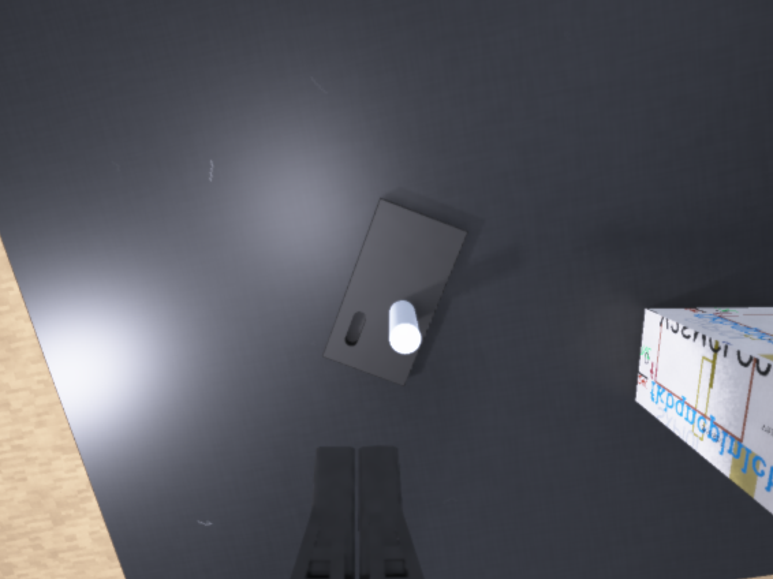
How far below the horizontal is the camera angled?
80 deg
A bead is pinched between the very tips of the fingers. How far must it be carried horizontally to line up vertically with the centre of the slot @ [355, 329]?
10 mm
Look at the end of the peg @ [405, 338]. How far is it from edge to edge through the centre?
10 mm
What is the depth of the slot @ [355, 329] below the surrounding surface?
7 mm
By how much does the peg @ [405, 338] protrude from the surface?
41 mm
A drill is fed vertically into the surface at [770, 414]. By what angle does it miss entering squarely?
90 deg
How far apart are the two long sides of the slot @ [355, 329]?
5 mm
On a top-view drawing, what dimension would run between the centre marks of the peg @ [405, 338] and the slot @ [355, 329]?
21 mm
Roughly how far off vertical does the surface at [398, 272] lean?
90 deg
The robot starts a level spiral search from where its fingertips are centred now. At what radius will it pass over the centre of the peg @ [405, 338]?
20 mm
